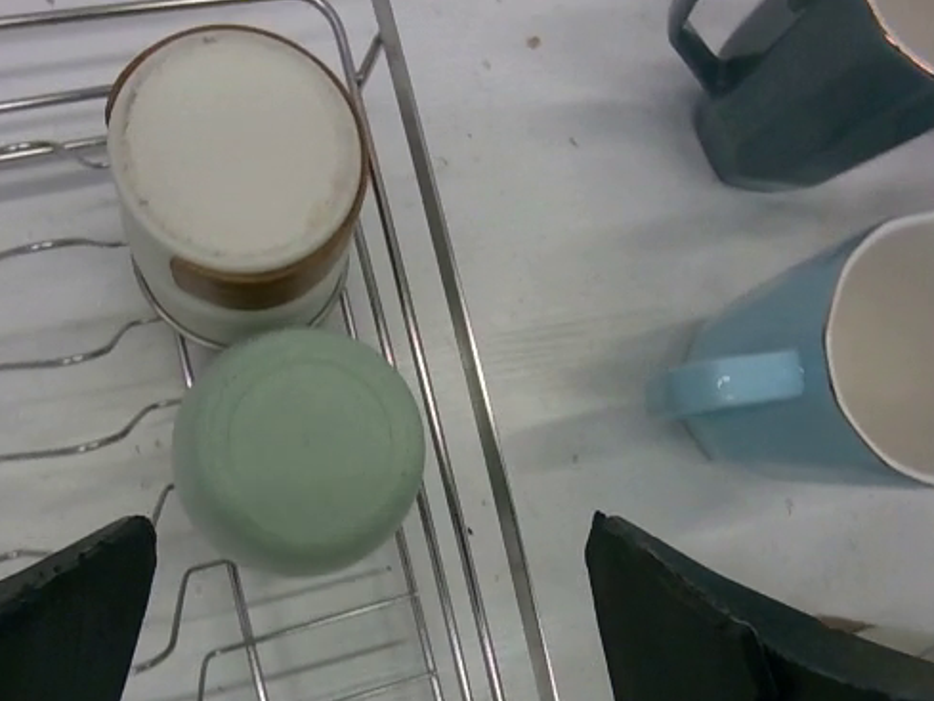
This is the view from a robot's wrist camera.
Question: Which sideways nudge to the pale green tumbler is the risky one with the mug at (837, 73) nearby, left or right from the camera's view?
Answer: right

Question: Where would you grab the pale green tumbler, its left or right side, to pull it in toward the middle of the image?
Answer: right

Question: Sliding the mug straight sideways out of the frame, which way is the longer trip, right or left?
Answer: left

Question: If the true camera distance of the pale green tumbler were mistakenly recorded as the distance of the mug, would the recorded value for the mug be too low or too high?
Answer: too low

